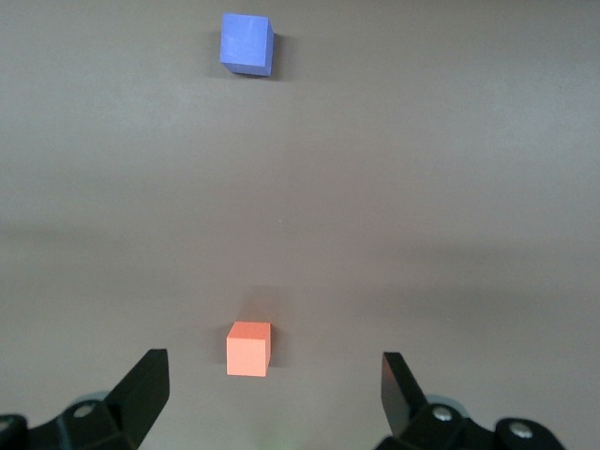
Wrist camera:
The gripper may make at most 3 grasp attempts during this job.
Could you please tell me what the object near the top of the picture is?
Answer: It is a blue block.
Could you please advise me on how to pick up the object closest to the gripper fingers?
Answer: Line the fingers up with two opposite flat sides and close them gently before lifting straight up.
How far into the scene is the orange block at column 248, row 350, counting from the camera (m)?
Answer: Looks like 0.552m.
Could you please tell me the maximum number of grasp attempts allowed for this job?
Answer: At most 3 grasp attempts are allowed.
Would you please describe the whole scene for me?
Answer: Two blocks, one blue and one orange, sit well apart on a plain grey surface. Two black gripper fingers reach in from the bottom left and bottom right corners.
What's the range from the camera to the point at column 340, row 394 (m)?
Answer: The depth is 0.624m.
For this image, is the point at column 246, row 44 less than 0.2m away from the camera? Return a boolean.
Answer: false
